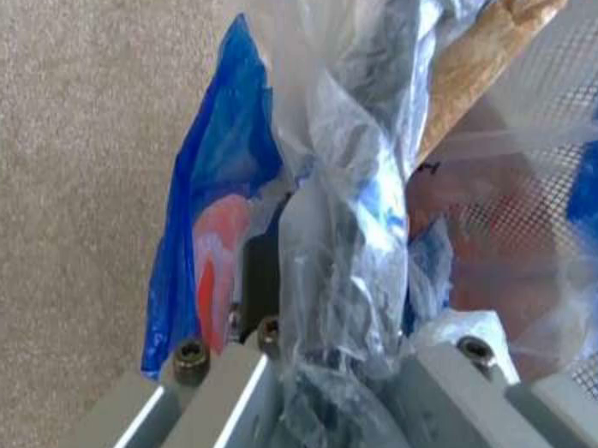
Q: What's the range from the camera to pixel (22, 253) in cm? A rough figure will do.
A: 29 centimetres
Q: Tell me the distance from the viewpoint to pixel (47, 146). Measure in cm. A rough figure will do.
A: 31 centimetres
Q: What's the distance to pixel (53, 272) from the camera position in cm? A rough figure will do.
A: 30 centimetres
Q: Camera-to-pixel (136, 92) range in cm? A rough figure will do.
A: 35 centimetres
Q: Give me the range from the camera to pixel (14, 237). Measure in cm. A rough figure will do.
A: 29 centimetres
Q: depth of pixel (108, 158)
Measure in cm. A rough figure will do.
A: 33 centimetres
